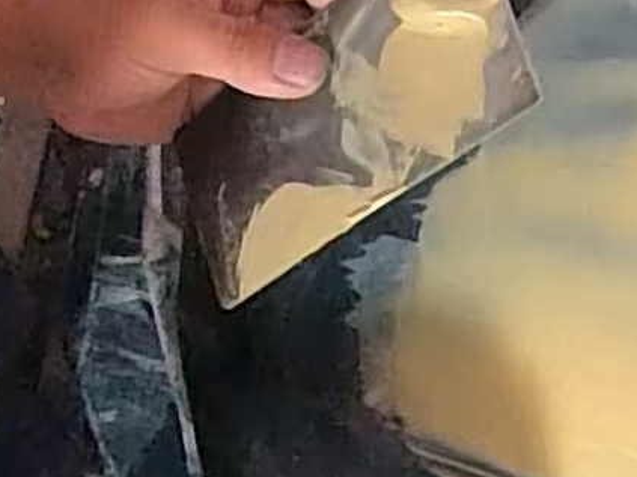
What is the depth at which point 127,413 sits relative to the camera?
64.3 centimetres

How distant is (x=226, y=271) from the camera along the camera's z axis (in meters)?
0.349

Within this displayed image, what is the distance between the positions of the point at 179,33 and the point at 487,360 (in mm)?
144

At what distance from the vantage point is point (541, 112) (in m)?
0.316

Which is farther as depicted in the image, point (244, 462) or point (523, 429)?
point (244, 462)

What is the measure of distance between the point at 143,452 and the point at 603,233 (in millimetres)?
394

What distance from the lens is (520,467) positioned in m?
0.314

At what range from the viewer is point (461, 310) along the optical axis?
0.326 m

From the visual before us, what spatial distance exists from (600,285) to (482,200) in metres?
0.044

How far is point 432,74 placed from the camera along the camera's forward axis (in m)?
0.306

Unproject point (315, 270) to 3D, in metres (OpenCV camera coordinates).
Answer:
(-0.001, 0.011, 0.351)

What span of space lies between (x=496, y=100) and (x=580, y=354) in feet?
0.268

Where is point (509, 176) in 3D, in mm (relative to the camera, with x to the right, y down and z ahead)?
(60, -20, 321)

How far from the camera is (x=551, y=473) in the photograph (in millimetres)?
312

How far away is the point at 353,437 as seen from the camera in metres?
0.339

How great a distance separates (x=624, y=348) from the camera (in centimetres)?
30.9

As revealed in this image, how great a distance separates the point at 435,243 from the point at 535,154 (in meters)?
0.043

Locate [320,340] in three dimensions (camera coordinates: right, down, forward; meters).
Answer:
(0.000, 0.034, 0.349)
